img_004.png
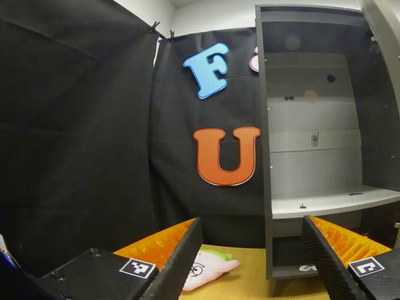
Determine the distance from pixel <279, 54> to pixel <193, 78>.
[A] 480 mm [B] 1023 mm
[A] 480 mm
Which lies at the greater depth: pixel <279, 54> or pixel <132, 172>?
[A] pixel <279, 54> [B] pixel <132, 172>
[B] pixel <132, 172>
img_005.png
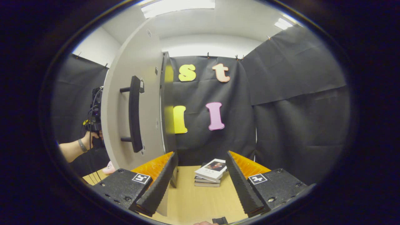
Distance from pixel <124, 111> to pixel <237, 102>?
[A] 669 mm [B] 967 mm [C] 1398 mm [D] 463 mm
[B] 967 mm
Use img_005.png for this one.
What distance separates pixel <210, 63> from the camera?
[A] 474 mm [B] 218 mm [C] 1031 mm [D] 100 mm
[C] 1031 mm
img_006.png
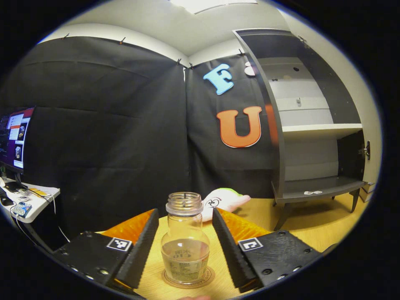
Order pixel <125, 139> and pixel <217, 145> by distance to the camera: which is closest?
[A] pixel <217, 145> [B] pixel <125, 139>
[B] pixel <125, 139>
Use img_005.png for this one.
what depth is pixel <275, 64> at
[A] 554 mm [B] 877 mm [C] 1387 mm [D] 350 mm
[A] 554 mm
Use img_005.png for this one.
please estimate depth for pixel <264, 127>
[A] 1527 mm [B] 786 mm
[B] 786 mm
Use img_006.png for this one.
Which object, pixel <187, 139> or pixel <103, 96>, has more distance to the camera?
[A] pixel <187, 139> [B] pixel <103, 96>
[A] pixel <187, 139>
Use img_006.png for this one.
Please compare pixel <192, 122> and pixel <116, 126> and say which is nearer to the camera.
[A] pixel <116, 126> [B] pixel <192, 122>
[A] pixel <116, 126>
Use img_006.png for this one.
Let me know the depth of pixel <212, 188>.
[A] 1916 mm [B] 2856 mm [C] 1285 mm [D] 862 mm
[D] 862 mm
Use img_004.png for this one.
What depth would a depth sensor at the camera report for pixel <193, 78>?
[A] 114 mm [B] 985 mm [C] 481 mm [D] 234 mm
[B] 985 mm
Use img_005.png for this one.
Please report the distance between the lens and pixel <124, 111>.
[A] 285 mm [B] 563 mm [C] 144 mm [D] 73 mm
[C] 144 mm
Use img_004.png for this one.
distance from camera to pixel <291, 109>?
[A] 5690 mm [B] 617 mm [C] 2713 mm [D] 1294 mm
[B] 617 mm
